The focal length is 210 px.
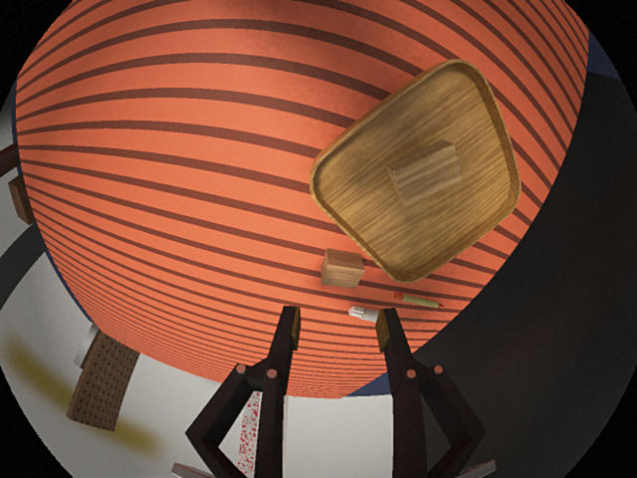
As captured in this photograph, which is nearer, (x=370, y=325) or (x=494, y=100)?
(x=494, y=100)

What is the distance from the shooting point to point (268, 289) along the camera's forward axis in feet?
0.777

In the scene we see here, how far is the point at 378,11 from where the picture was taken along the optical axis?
83mm

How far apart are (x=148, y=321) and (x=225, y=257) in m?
0.306

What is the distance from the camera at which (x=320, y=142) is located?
14.6cm

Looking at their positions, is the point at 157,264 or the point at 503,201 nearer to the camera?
the point at 503,201

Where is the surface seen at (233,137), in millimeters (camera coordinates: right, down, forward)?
(-65, -77, 141)

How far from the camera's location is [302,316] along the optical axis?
10.56 inches

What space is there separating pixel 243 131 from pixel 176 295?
0.810 feet

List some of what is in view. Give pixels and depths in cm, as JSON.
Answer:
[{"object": "plug", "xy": [364, 313], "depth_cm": 24.6}, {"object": "tray", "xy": [401, 133], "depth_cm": 13.7}, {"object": "block", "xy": [341, 268], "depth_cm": 18.5}, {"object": "pen", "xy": [416, 300], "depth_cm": 24.2}]

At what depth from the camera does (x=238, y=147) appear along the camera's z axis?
0.478ft

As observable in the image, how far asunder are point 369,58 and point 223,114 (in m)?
0.113

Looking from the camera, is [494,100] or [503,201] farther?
[503,201]

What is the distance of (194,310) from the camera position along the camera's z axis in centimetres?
27.2

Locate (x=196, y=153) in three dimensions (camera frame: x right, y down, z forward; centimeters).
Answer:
(-10.0, -7.0, 14.6)

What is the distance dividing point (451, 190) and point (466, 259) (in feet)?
0.342

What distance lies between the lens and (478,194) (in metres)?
0.162

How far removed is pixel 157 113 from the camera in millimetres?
120
